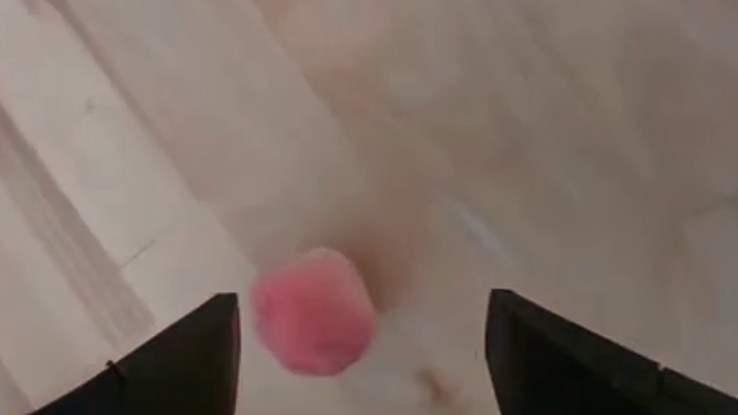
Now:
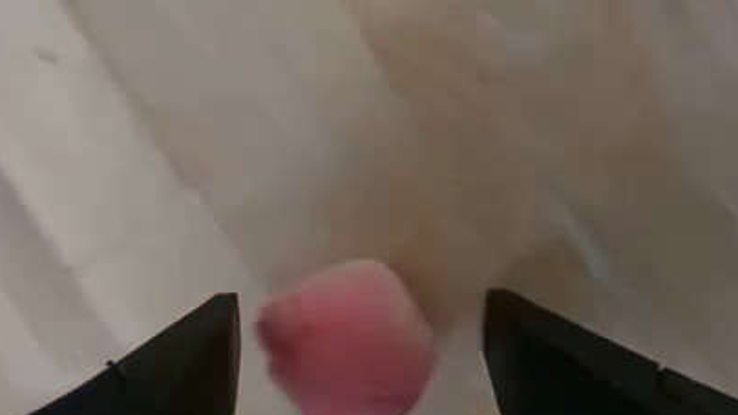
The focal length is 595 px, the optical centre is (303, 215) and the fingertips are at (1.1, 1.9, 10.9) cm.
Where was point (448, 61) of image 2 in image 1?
[372, 102]
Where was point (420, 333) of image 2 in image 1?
[365, 299]
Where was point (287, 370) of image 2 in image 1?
[270, 329]
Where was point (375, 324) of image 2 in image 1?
[332, 294]
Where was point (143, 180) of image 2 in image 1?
[165, 194]
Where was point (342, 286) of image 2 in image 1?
[309, 267]
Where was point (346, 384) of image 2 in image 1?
[312, 339]
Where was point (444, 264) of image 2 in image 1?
[381, 247]
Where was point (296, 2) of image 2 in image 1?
[266, 63]
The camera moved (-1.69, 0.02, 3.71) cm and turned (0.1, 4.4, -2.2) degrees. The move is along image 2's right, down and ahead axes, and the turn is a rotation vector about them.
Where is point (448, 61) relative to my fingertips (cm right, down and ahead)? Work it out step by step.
Match in image 1: (372, 102)
Lens distortion: small
With the camera's turn undone = (372, 102) rotated by (-0.1, -4.4, 2.2) degrees = (330, 106)
Shift in x = 330 - 448 = -118 px
Pixels from centre = 330 - 303 = 27 px
Depth = (focal length * move right - pixels from centre * move ahead) / shift = (595 * (-1.69) - 27 * 3.71) / (-118) = (-1005.55 - 100.17) / (-118) = -1105.72 / (-118) = 9.4 cm
Right of the camera = (x - centre x) * depth / focal length = (448 - 303) * 9.4 / 595 = 2.3 cm
Down from the camera = (y - centre y) * depth / focal length = (61 - 215) * 9.4 / 595 = -2.4 cm
From the fingertips = (right, down, depth) - fingertips = (2.3, -2.4, 9.4) - (1.1, 1.9, 10.9) = (1.2, -4.3, -1.5) cm
Between the fingers? no
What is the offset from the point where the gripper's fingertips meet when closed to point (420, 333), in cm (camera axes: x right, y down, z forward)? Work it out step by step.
Match in image 1: (365, 299)
Lens distortion: small
With the camera's turn undone = (365, 299) rotated by (-0.1, -4.4, 2.2) degrees = (316, 301)
Shift in x = 316 - 420 = -104 px
Pixels from centre = 316 - 303 = 13 px
Depth = (focal length * move right - pixels from centre * move ahead) / shift = (595 * (-1.69) - 13 * 3.71) / (-104) = (-1005.55 - 48.23) / (-104) = -1053.78 / (-104) = 10.1 cm
Right of the camera = (x - centre x) * depth / focal length = (420 - 303) * 10.1 / 595 = 2.0 cm
Down from the camera = (y - centre y) * depth / focal length = (333 - 215) * 10.1 / 595 = 2.0 cm
From the fingertips = (right, down, depth) - fingertips = (2.0, 2.0, 10.1) - (1.1, 1.9, 10.9) = (0.9, 0.1, -0.8) cm
Between the fingers? yes
